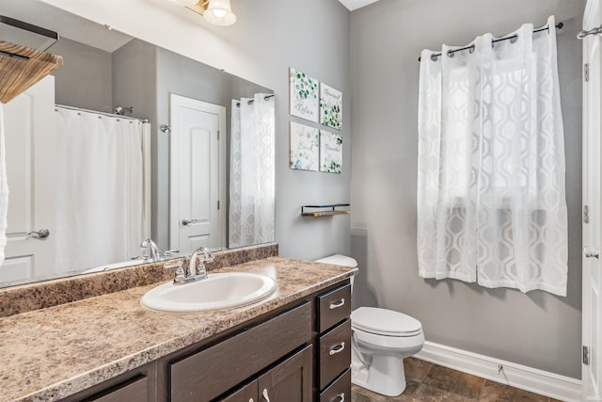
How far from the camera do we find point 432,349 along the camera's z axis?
2.38 metres

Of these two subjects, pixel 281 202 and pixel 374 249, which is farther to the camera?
pixel 374 249

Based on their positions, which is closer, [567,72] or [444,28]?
[567,72]

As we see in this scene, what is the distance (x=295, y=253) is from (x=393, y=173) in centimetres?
102

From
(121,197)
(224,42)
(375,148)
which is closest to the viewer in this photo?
(121,197)

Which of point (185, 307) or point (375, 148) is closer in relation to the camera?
point (185, 307)

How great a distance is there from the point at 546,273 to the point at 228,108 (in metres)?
2.02

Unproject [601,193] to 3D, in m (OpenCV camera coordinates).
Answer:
(1.18, -0.03, 1.29)

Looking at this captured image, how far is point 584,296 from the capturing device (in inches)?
70.8

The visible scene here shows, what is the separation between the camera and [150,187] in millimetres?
1308

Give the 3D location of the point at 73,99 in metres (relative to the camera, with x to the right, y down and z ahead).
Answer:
(-0.76, -0.34, 1.09)

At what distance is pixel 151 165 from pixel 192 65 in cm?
52

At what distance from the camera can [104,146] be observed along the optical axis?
3.84ft

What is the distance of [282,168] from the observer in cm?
203

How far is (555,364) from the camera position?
198 centimetres

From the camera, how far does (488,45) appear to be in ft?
6.76

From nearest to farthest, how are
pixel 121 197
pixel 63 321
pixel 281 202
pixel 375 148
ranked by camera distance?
pixel 63 321, pixel 121 197, pixel 281 202, pixel 375 148

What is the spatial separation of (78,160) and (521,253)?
227 centimetres

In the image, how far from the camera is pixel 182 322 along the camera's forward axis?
2.85ft

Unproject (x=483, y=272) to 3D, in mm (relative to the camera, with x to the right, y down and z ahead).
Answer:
(1165, 458, 2100)

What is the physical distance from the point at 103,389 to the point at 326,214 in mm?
1698

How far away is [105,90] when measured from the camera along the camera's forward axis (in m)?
1.17

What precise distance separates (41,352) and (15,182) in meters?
0.55
